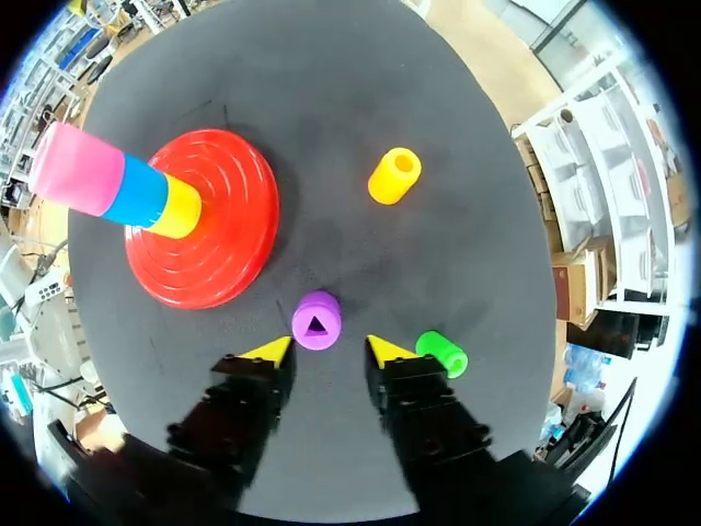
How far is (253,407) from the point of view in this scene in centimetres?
6.0

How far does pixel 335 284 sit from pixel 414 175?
0.11 meters

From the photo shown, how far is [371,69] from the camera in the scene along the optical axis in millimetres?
199

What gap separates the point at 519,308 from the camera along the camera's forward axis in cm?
19.7

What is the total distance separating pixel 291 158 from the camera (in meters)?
0.19

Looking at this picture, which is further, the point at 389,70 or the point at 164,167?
the point at 389,70

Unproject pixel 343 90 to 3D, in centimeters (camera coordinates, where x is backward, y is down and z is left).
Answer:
(-19.8, -17.3, -0.6)

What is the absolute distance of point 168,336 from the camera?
18.5 cm

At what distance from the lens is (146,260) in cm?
16.3

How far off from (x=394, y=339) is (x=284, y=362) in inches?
5.20

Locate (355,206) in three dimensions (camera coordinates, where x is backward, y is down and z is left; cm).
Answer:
(-19.5, -4.2, -1.5)

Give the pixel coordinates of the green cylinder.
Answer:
[441, 354]

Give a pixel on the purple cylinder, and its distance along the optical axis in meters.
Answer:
(314, 319), 0.146 meters

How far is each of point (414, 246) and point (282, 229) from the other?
0.12 metres

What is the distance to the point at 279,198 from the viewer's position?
0.19m

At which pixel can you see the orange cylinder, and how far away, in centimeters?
(394, 176), 14.8 centimeters

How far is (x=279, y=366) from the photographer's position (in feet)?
0.26

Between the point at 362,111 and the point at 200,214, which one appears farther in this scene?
the point at 362,111

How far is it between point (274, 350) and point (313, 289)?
0.10 m
